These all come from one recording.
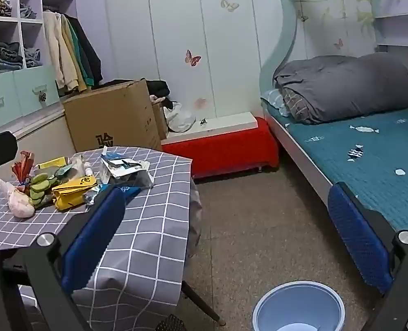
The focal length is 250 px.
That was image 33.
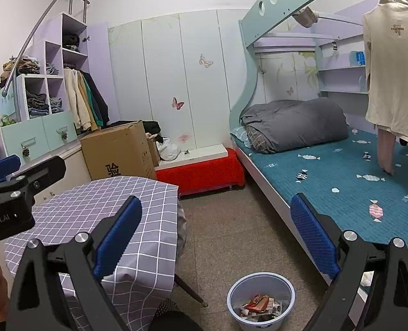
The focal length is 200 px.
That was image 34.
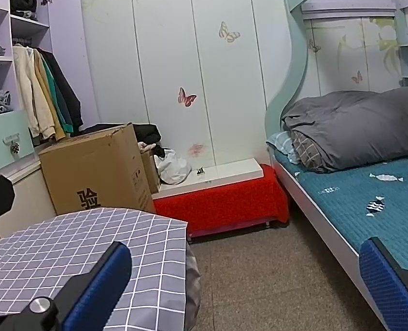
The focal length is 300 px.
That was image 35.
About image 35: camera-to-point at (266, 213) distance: 1.78 m.
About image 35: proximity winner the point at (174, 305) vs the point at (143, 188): The point at (174, 305).
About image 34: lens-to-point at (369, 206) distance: 0.60 m.
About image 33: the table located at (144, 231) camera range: 0.35 m.
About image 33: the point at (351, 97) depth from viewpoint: 1.22 m.
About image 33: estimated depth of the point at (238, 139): 1.70 m.
